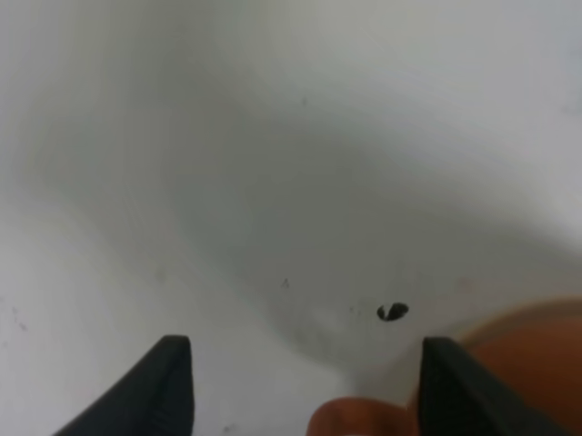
Pixel 388,286 sits 176 mm from the camera.
Pixel 565,253 and pixel 7,94 differ in depth, and the closer of them is pixel 565,253.
The Euclidean distance from pixel 7,94 to pixel 515,36 measures 170 mm.
Pixel 75,224 lies at roughly 192 mm from the camera.
In camera coordinates, pixel 35,64 has a depth of 193 mm.
Pixel 515,36 appears at a camera distance of 170 mm.
Pixel 280,319 is at a depth of 182 mm.
